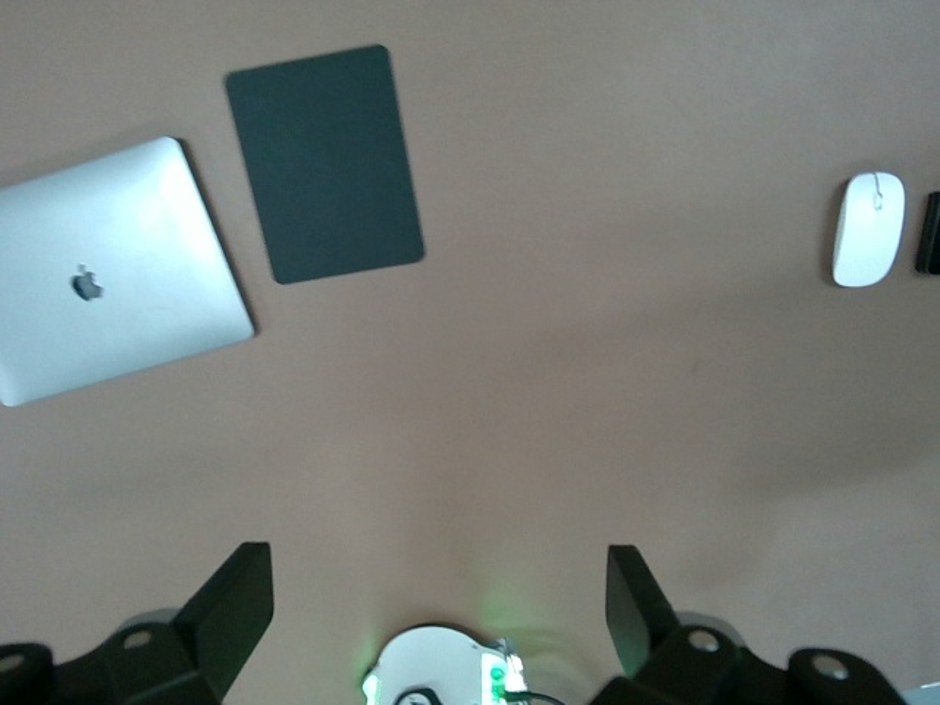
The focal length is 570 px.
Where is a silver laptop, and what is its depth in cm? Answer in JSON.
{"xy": [119, 282], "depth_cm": 59.1}
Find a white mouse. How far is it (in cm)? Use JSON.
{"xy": [873, 206], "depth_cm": 55.8}
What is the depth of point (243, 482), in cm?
66.4
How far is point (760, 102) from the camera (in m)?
0.552
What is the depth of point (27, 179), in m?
0.569
